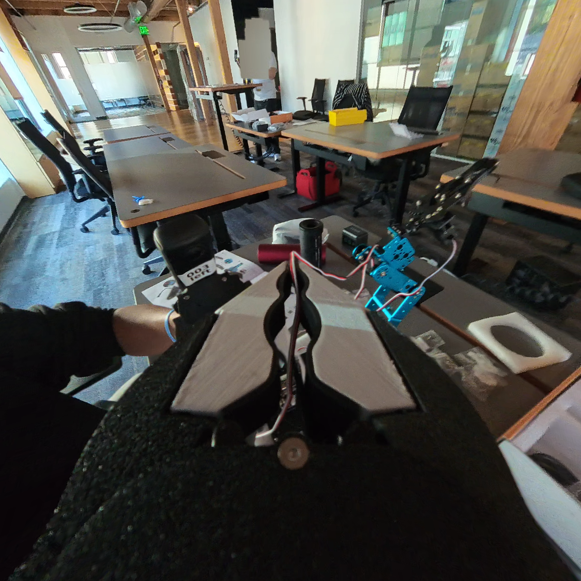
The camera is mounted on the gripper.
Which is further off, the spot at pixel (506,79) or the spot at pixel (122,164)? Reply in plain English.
In terms of distance to the camera, between the spot at pixel (506,79) and the spot at pixel (122,164) the larger belongs to the spot at pixel (506,79).

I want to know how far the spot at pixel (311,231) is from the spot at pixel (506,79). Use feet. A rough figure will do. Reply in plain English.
Straight-line distance, the spot at pixel (311,231) to the spot at pixel (506,79): 14 ft.

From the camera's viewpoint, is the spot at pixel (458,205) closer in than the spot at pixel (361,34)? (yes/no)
Yes

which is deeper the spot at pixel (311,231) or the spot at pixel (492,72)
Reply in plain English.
Comparing the spot at pixel (492,72) and the spot at pixel (311,231), the more distant object is the spot at pixel (492,72).

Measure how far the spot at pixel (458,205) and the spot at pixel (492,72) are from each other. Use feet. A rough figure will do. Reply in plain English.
The spot at pixel (458,205) and the spot at pixel (492,72) sit about 7 ft from each other.

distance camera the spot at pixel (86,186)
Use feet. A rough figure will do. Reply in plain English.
The depth of the spot at pixel (86,186) is 8 ft.

